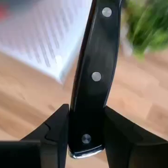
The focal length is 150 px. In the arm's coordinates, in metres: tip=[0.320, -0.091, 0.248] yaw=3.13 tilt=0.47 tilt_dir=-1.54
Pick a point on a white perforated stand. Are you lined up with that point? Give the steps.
White perforated stand: pixel (53, 44)
Spot straight below the gripper: (84, 110)
Gap right in the image ≈ -0.039 m
Gap up in the image ≈ 0.097 m
Image right, in the arm's axes = (cos(yaw), sin(yaw)) = (cos(3.13), sin(3.13)) = (-1.000, 0.012)
Image up, in the arm's axes = (-sin(yaw), cos(yaw)) = (-0.012, -1.000)
Move = gap right * image right + gap up * image up = -0.039 * (-1.000, 0.012) + 0.097 * (-0.012, -1.000) = (0.038, -0.097) m
Target = tip + move = (0.320, -0.091) + (0.038, -0.097) = (0.358, -0.188) m
Length of the move = sqrt(0.038^2 + (-0.097)^2) = 0.104 m
Lined up (within 0.02 m)? 0.104 >= 0.02, so no
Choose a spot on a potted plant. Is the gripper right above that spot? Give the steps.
Potted plant: pixel (158, 21)
Spot straight below the gripper: (84, 110)
Gap right in the image ≈ 0.127 m
Gap up in the image ≈ 0.133 m
Image right, in the arm's axes = (cos(yaw), sin(yaw)) = (cos(3.13), sin(3.13)) = (-1.000, 0.012)
Image up, in the arm's axes = (-sin(yaw), cos(yaw)) = (-0.012, -1.000)
Move = gap right * image right + gap up * image up = 0.127 * (-1.000, 0.012) + 0.133 * (-0.012, -1.000) = (-0.129, -0.131) m
Target = tip + move = (0.320, -0.091) + (-0.129, -0.131) = (0.191, -0.222) m
Length of the move = sqrt((-0.129)^2 + (-0.131)^2) = 0.184 m
Lined up (within 0.02 m)? 0.184 >= 0.02, so no
